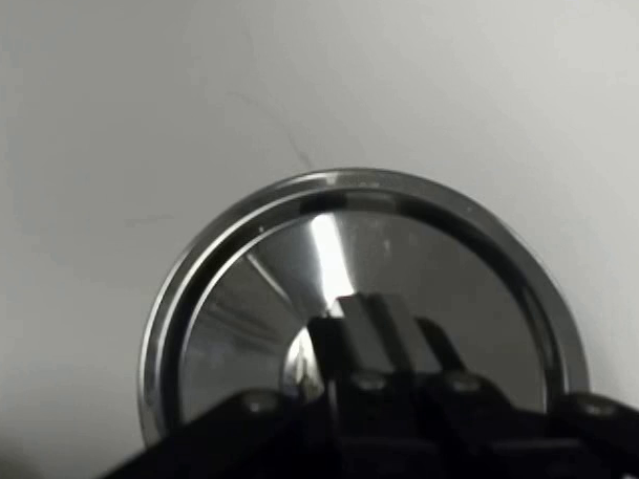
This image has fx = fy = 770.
### How far off is the lid at 454,273 from whoever took this picture (cm)? Tell me briefly.
Close to 19.7 cm.

### What's the camera depth reading for the spot at 625,342 (cm)? Answer in a sentence.
The depth is 23.5 cm.

### What's the length of the vector from the spot at 625,342 to the lid at 454,273 (cm)? Tell me briefly.
Estimated: 7.0 cm.

### From this vantage point, how far off is the spot at 416,155 (cm)? Tell me briefly.
Depth: 25.8 cm.

